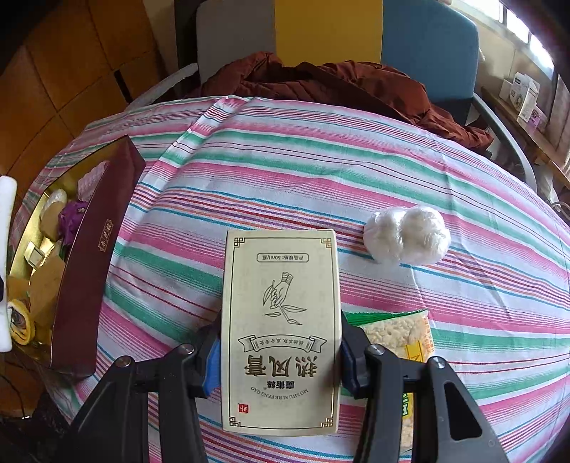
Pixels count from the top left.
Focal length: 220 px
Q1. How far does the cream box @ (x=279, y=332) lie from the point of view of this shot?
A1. 92 millimeters.

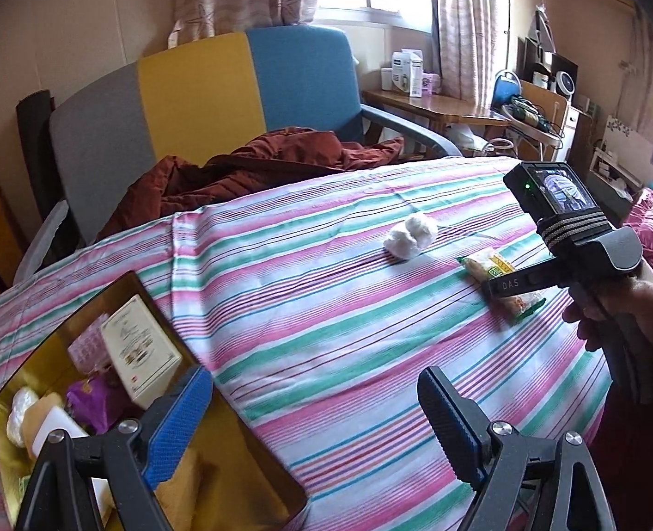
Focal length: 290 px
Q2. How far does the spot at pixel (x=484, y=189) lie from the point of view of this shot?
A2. 485 millimeters.

